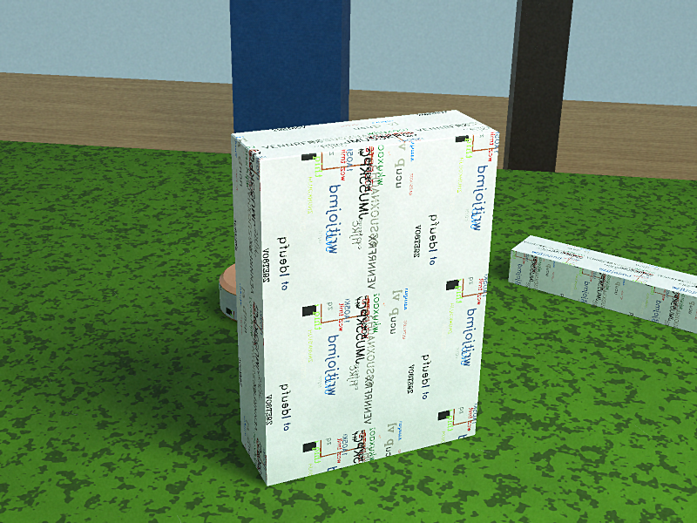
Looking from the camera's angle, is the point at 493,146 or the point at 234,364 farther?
the point at 234,364

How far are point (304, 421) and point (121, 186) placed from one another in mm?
645

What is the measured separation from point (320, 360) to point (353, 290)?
53mm

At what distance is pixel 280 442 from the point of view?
26.31 inches

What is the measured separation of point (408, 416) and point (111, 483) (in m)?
0.213

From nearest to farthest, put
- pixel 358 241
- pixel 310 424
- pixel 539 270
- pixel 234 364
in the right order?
1. pixel 358 241
2. pixel 310 424
3. pixel 234 364
4. pixel 539 270

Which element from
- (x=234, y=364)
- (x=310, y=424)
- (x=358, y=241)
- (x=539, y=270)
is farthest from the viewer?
(x=539, y=270)

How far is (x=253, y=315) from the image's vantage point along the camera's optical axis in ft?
2.112

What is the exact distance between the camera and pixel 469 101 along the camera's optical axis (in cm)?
524.6

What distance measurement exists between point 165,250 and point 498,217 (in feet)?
1.274

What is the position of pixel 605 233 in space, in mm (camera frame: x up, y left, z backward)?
(32, -291, -1113)

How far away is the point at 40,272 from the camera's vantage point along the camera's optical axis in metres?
0.993

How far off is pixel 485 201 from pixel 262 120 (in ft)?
9.355

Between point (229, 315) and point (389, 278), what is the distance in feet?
0.932

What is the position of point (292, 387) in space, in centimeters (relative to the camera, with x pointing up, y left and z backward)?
(-8.4, 3.8, -65.5)

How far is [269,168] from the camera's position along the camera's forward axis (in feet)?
1.924

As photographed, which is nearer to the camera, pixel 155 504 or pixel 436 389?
pixel 155 504

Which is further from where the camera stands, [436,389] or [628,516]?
[436,389]

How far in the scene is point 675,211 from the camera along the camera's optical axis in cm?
117.9

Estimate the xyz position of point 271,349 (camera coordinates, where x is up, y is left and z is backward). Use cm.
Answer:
(-5.7, 5.0, -63.7)

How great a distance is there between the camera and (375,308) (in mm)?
657

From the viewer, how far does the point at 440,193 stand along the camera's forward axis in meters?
0.643

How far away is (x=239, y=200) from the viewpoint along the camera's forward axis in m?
0.636
